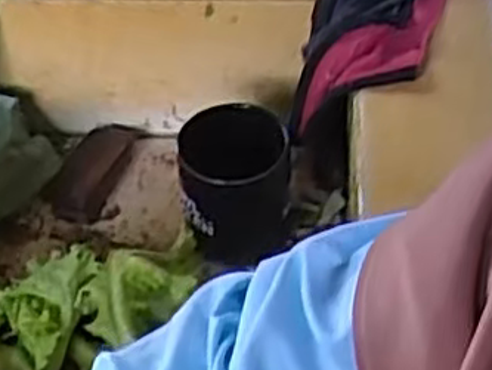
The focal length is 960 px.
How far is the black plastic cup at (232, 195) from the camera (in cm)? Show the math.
Edges: (232, 103), (232, 267)
Actual size ≈ 12.7 cm
Size in pixels = 267 - 103 = 164 px
Distance = focal length × actual size / size in pixels = 960 × 12.7 / 164 = 74.3 cm
